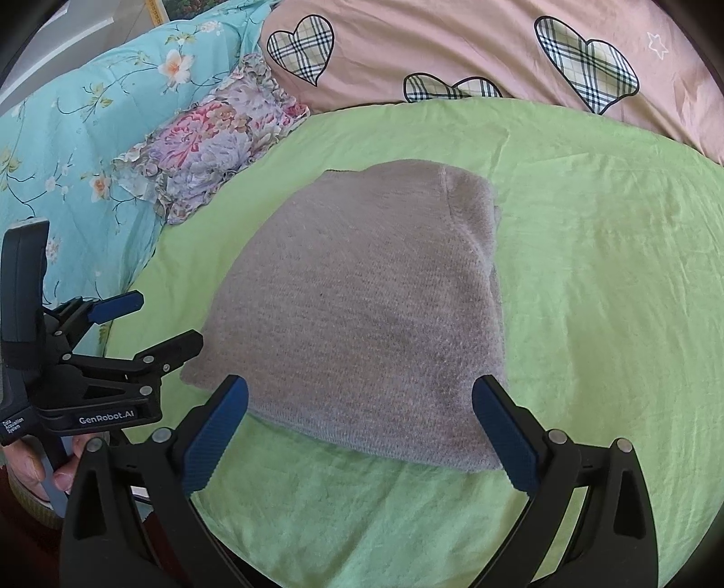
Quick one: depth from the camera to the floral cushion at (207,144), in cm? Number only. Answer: 46.3
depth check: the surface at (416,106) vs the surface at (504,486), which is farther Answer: surface at (416,106)
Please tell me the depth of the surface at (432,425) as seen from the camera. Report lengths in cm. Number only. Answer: 12.9
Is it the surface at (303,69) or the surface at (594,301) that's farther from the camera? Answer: surface at (303,69)
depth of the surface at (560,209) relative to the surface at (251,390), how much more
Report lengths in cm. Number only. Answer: 8.5
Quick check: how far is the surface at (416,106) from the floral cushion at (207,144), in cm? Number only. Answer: 43.5
